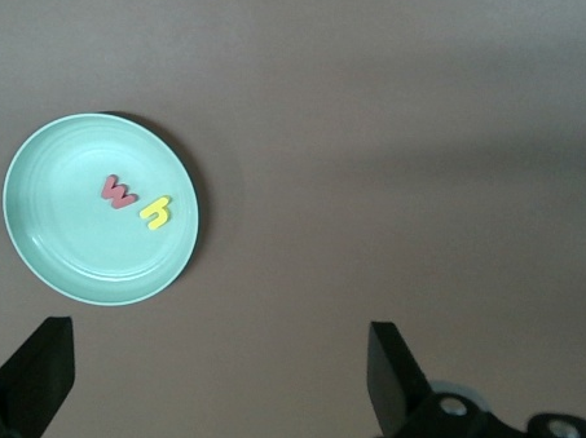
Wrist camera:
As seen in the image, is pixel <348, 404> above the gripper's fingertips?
no

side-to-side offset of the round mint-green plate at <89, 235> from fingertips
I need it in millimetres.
162 millimetres to the left

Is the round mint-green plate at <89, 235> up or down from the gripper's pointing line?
down

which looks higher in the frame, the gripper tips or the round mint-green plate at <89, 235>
the round mint-green plate at <89, 235>

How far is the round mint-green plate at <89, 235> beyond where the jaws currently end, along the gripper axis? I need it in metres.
approximately 0.357 metres

